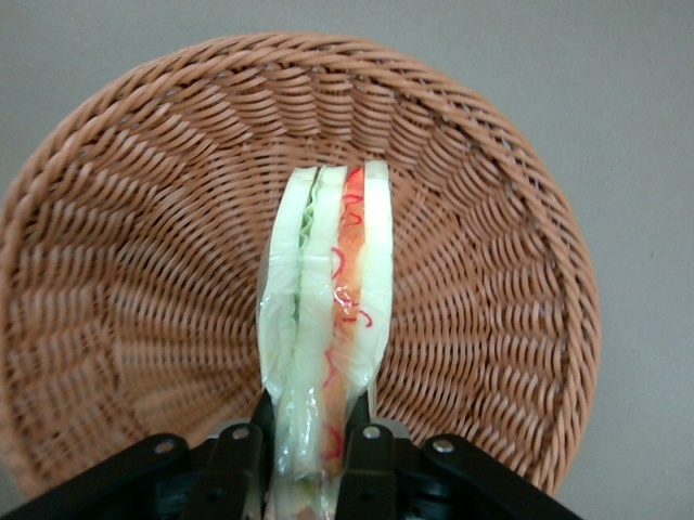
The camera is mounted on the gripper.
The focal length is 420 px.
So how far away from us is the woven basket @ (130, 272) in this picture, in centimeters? 23.4
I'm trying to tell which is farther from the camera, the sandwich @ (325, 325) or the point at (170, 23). point at (170, 23)
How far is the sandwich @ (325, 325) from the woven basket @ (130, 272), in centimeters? 14.8
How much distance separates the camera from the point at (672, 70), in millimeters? 243
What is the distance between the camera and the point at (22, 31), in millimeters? 228
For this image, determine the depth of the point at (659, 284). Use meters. 0.257
